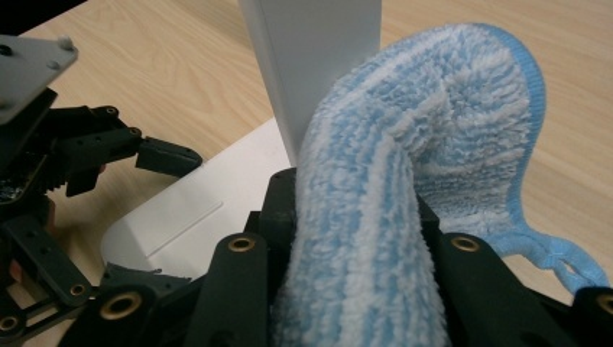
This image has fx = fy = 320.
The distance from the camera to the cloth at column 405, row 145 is 0.091 metres.
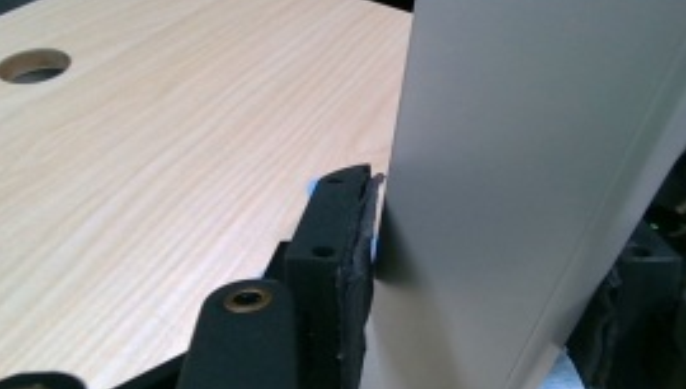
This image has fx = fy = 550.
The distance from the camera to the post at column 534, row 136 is 0.068 metres.
